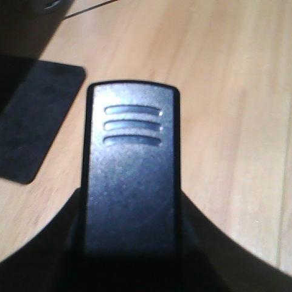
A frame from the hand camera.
1. Could you work out the distance between the stapler at column 131, row 177 and the point at column 98, row 263 (centimetres)? Digits only.
2.6
2. Depth estimate for the stapler at column 131, row 177, please. Use centimetres. Digits only.
8.9
3. I want to know how far the point at column 55, row 99 is from the point at column 289, row 157. Use centimetres. Digits only.
29.4
4. How far into the scene is the point at column 98, row 263, counting from the camera (centimetres)? Digits only.
7.1
5. Let me know the depth of the point at column 54, row 211. Use centimetres. Digits only.
33.5
6. Is the distance from the camera to the point at column 47, row 135 smaller than the distance from the camera to the point at column 289, row 157? Return a boolean.
false
